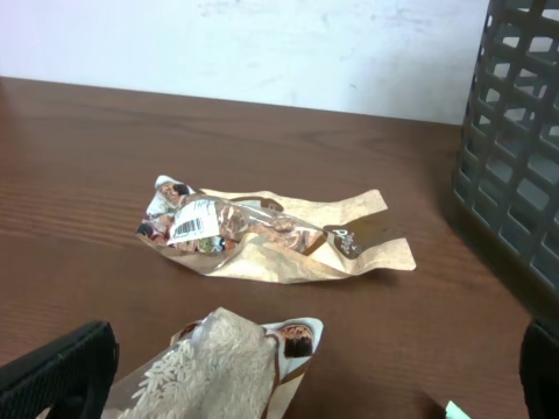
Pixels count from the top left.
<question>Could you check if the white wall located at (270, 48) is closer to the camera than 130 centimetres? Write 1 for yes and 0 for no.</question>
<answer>1</answer>
